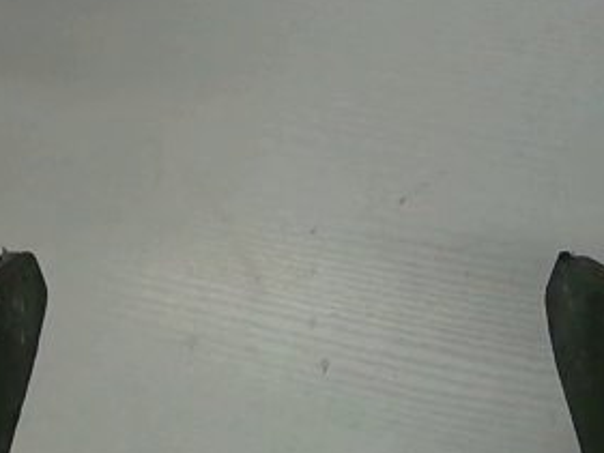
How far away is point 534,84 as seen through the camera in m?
0.32

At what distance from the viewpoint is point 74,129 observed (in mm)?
365

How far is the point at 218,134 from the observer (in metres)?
0.35

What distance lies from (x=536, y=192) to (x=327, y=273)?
8.3 centimetres

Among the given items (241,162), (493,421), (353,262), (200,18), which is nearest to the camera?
(493,421)

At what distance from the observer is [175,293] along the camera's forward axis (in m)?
0.33

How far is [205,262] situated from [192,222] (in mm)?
18

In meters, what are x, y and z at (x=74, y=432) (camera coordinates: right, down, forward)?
(-0.087, 0.078, 0.328)

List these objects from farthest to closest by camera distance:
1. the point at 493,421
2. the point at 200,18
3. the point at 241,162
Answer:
the point at 200,18
the point at 241,162
the point at 493,421

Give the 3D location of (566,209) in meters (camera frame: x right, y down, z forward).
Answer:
(0.095, -0.006, 0.307)

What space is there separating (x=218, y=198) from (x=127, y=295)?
5.2 centimetres

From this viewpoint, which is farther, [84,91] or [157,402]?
[84,91]

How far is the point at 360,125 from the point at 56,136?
0.438 ft

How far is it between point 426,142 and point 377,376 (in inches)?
3.55

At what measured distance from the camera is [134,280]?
1.114 ft

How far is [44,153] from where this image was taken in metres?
0.36

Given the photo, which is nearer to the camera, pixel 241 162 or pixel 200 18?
pixel 241 162

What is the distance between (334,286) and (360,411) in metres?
0.05

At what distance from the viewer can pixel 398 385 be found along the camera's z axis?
30.5cm

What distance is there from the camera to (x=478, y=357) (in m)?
0.30

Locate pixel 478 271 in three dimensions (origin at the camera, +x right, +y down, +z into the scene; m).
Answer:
(0.063, 0.016, 0.309)

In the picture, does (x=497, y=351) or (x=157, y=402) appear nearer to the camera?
(x=497, y=351)

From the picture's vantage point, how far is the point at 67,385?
1.096 ft
